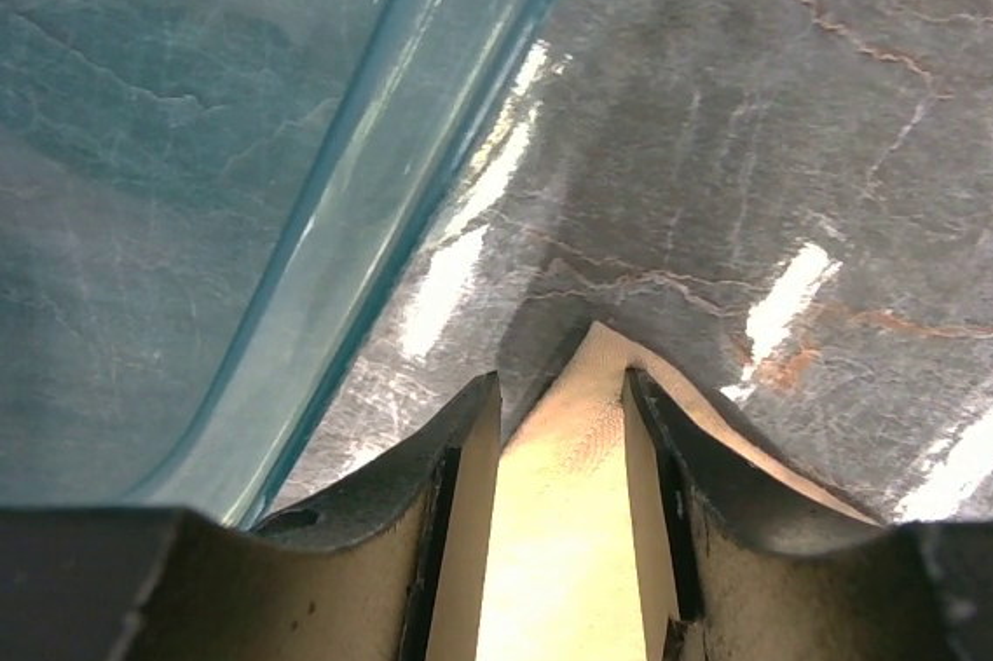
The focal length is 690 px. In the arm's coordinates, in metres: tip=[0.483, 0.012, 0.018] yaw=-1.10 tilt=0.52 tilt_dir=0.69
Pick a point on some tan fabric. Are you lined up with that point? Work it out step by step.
Tan fabric: pixel (561, 649)
Spot straight below the gripper: (564, 376)
Error right in the image: about -0.002 m
Error up in the image: about -0.088 m
Image right, in the arm's axes = (cos(yaw), sin(yaw)) = (cos(-1.10), sin(-1.10)) = (0.454, -0.891)
Image up, in the arm's axes = (-sin(yaw), cos(yaw)) = (0.891, 0.454)
Move = error right * image right + error up * image up = -0.002 * (0.454, -0.891) + (-0.088) * (0.891, 0.454) = (-0.079, -0.038) m
Goal = tip + move = (0.483, 0.012) + (-0.079, -0.038) = (0.404, -0.026) m
Distance to move = sqrt((-0.079)^2 + (-0.038)^2) = 0.088 m
Lined up (within 0.02 m)? 0.088 >= 0.02, so no
